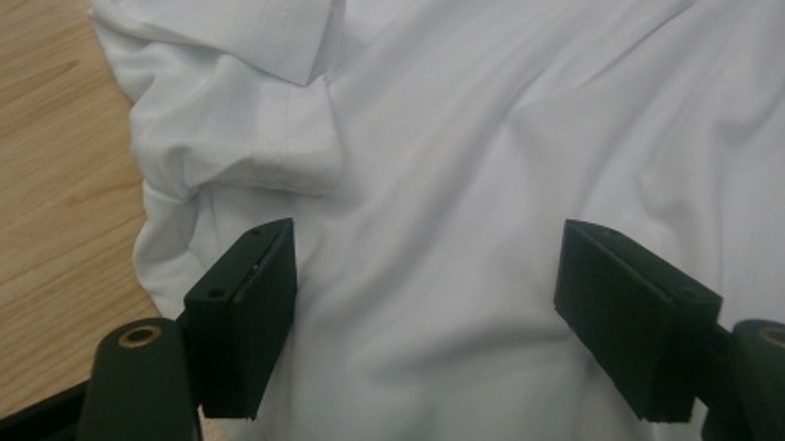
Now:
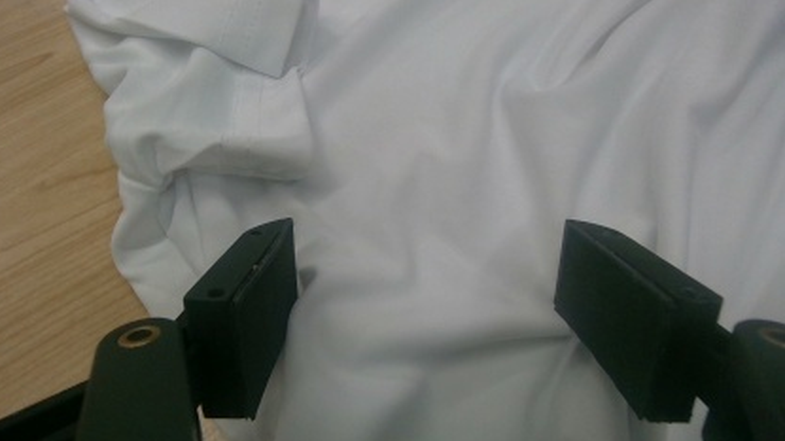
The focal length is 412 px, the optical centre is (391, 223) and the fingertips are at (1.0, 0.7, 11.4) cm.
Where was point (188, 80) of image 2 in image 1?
[215, 88]
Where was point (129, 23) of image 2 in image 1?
[155, 28]
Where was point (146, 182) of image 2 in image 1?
[172, 194]
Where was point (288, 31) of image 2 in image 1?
[318, 40]
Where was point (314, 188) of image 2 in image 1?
[341, 202]
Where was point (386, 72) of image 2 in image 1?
[418, 83]
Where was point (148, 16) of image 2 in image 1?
[174, 21]
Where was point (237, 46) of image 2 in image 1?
[264, 53]
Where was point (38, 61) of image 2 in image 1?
[63, 70]
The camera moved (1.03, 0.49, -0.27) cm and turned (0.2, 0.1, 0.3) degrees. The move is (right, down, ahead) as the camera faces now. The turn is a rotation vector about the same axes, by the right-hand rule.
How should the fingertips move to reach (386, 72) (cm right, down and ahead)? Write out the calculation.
Match in image 1: (418, 83)
Lens distortion: small
With the camera's turn undone = (418, 83) rotated by (-0.2, -0.1, -0.3) degrees = (417, 84)
Shift in x = 417 - 386 = 31 px
Pixels from centre = 417 - 391 = 26 px
Depth = (focal length * move right - pixels from centre * move ahead) / shift = (412 * 1.03 - 26 * (-0.27)) / 31 = (424.36 - (-7.02)) / 31 = 431.38 / 31 = 13.9 cm
Right of the camera = (x - centre x) * depth / focal length = (386 - 391) * 13.9 / 412 = -0.2 cm
Down from the camera = (y - centre y) * depth / focal length = (72 - 223) * 13.9 / 412 = -5.1 cm
Offset = (right, down, depth) - fingertips = (-0.2, -5.1, 13.9) - (1.0, 0.7, 11.4) = (-1.2, -5.8, 2.5) cm
Between the fingers? no
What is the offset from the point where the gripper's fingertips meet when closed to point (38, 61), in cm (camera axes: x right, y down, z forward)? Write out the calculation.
Match in image 1: (63, 70)
Lens distortion: small
With the camera's turn undone = (63, 70) rotated by (-0.2, -0.1, -0.3) degrees = (61, 73)
Shift in x = 61 - 38 = 23 px
Pixels from centre = 61 - 391 = -330 px
Depth = (focal length * move right - pixels from centre * move ahead) / shift = (412 * 1.03 - (-330) * (-0.27)) / 23 = (424.36 - 89.1) / 23 = 335.26 / 23 = 14.6 cm
Right of the camera = (x - centre x) * depth / focal length = (38 - 391) * 14.6 / 412 = -12.5 cm
Down from the camera = (y - centre y) * depth / focal length = (61 - 223) * 14.6 / 412 = -5.7 cm
Offset = (right, down, depth) - fingertips = (-12.5, -5.7, 14.6) - (1.0, 0.7, 11.4) = (-13.5, -6.4, 3.2) cm
Between the fingers? no
